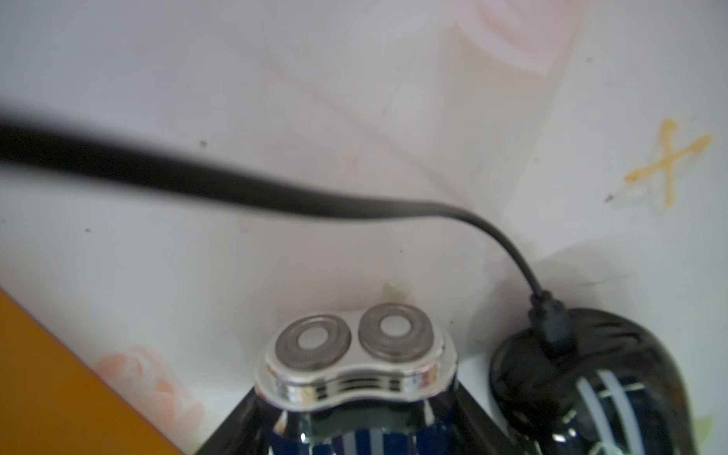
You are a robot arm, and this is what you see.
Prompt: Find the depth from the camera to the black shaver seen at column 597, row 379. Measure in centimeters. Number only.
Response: 7

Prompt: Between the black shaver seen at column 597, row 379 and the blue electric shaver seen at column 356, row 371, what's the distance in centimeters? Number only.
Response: 7

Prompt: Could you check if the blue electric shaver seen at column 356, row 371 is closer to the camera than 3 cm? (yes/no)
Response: No.

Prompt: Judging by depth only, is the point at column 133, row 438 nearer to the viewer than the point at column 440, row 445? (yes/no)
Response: No.

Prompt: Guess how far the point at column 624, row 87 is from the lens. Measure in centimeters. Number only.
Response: 8

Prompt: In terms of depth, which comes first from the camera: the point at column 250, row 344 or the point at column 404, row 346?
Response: point at column 404, row 346

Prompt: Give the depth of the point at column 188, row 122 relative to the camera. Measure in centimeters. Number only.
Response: 7

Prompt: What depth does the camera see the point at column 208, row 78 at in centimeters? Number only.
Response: 7

